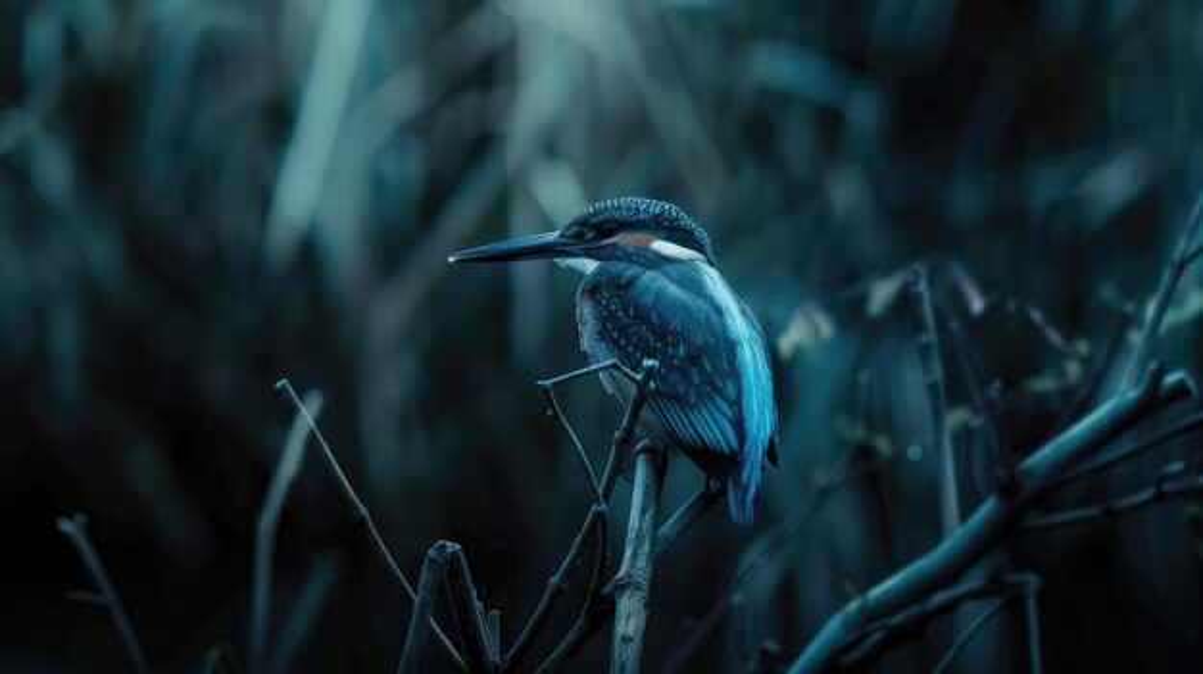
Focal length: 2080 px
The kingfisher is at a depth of 62.4cm.
